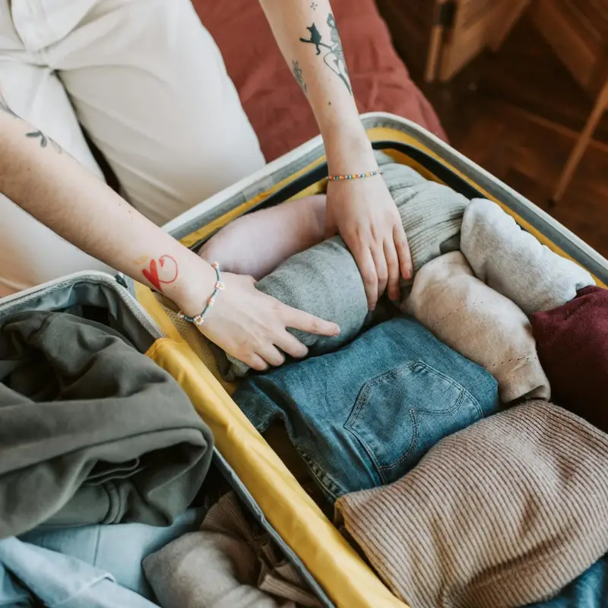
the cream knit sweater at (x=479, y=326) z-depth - 930 millimetres
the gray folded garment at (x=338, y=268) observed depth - 980 millimetres
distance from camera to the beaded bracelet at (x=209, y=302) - 939 millimetres
